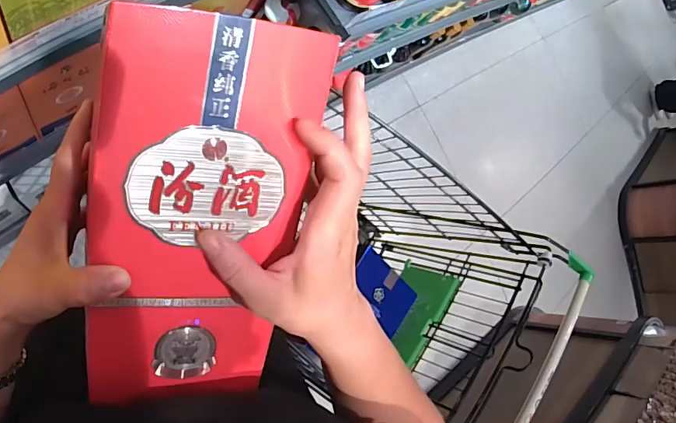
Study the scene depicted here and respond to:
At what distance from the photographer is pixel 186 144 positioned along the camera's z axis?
0.254 meters

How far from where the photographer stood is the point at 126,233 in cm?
25.6

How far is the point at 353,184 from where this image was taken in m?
0.277

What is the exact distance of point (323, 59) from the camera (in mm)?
273

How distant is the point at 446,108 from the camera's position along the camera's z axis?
1.922m

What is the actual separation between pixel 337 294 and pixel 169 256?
109 mm

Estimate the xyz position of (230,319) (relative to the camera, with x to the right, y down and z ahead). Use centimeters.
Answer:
(-7.3, 7.4, 31.6)

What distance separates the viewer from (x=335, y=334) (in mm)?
317

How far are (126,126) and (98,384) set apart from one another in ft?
0.606

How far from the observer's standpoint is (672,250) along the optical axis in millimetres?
1825

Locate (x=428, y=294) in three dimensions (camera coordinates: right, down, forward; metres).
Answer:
(0.198, 0.172, 1.004)

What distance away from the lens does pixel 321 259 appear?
283 millimetres

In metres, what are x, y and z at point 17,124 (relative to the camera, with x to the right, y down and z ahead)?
(-0.480, -0.149, 0.607)

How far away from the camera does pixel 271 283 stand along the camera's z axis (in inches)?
11.20

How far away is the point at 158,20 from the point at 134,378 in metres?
0.235
